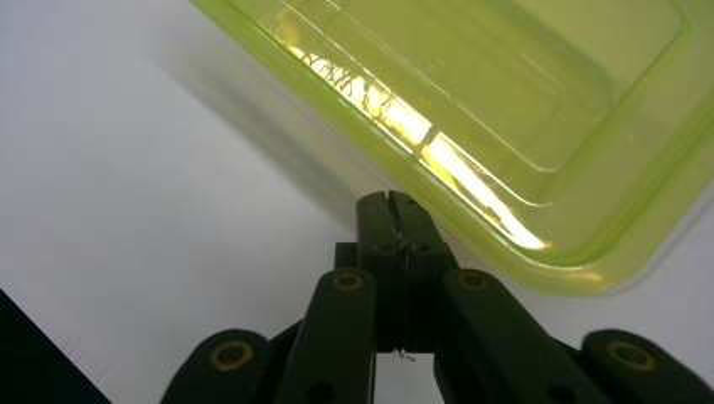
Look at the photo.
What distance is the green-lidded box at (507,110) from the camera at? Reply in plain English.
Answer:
The estimated depth of the green-lidded box at (507,110) from the camera is 0.130 metres.
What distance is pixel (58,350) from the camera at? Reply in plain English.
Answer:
The estimated depth of pixel (58,350) from the camera is 0.133 metres.
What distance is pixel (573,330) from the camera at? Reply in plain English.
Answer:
The estimated depth of pixel (573,330) from the camera is 0.116 metres.
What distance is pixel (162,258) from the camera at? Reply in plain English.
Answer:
The estimated depth of pixel (162,258) from the camera is 0.137 metres.
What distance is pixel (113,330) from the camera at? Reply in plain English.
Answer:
The estimated depth of pixel (113,330) from the camera is 0.133 metres.
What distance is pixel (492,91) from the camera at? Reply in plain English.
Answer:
The estimated depth of pixel (492,91) from the camera is 0.131 metres.
